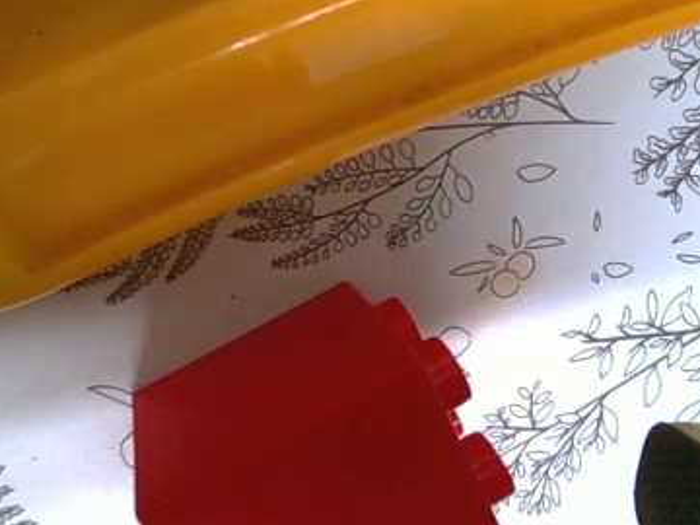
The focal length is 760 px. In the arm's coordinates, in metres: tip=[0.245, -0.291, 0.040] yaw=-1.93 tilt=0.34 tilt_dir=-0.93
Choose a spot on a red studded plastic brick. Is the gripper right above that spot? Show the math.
Red studded plastic brick: at (306, 498)
Going straight down, the gripper lands at: (268, 463)
Offset right in the picture ≈ 0.004 m
Offset up in the picture ≈ -0.004 m
Picture right, in the arm's axes = (cos(yaw), sin(yaw)) = (cos(-1.93), sin(-1.93)) = (-0.352, -0.936)
Picture up, in the arm's axes = (-sin(yaw), cos(yaw)) = (0.936, -0.352)
Move = offset right × picture right + offset up × picture up = 0.004 × (-0.352, -0.936) + (-0.004) × (0.936, -0.352) = (-0.005, -0.002) m
Goal = tip + move = (0.245, -0.291) + (-0.005, -0.002) = (0.240, -0.293) m
Distance to move = √((-0.005)² + (-0.002)²) = 0.005 m
Lined up (within 0.02 m)? 0.005 < 0.02, so yes
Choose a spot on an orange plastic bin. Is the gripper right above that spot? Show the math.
Orange plastic bin: at (210, 107)
Going straight down, the gripper lands at: (268, 463)
Offset right in the picture ≈ -0.008 m
Offset up in the picture ≈ 0.045 m
Picture right, in the arm's axes = (cos(yaw), sin(yaw)) = (cos(-1.93), sin(-1.93)) = (-0.352, -0.936)
Picture up, in the arm's axes = (-sin(yaw), cos(yaw)) = (0.936, -0.352)
Move = offset right × picture right + offset up × picture up = -0.008 × (-0.352, -0.936) + 0.045 × (0.936, -0.352) = (0.045, -0.008) m
Goal = tip + move = (0.245, -0.291) + (0.045, -0.008) = (0.290, -0.299) m
Distance to move = √(0.045² + (-0.008)²) = 0.046 m
Lined up (within 0.02 m)? 0.046 ≥ 0.02, so no
